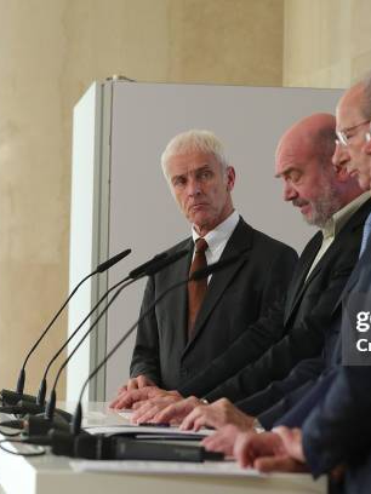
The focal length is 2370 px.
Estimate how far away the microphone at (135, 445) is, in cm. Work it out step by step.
Opposite edges: (50, 450), (220, 453)
Physical size across the line of sight ≈ 35.5 cm
Apparent size = √((220 - 50)² + (453 - 450)²) = 170 px
Distance = focal length × physical size / apparent size = 2370 × 35.5 / 170 = 494.9 cm
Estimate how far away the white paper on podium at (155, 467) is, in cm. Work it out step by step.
Opposite edges: (70, 465), (255, 470)
Physical size across the line of sight ≈ 36.6 cm
Apparent size = √((255 - 70)² + (470 - 465)²) = 185 px
Distance = focal length × physical size / apparent size = 2370 × 36.6 / 185 = 468.9 cm
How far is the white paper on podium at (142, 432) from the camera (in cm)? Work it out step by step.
Opposite edges: (87, 429), (209, 434)
Physical size across the line of sight ≈ 29.7 cm
Apparent size = √((209 - 87)² + (434 - 429)²) = 122 px
Distance = focal length × physical size / apparent size = 2370 × 29.7 / 122 = 577.0 cm
